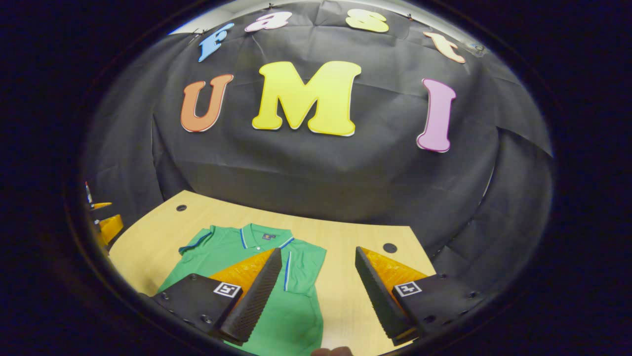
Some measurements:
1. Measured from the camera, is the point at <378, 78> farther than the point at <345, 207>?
No
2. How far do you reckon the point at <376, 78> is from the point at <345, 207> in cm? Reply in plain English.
About 54.0 cm apart.
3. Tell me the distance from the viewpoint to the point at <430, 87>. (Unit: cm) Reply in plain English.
Somewhere near 33.6 cm.
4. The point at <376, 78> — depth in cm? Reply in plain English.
38.3 cm.
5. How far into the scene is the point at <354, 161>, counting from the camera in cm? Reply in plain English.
50.3 cm, roughly.
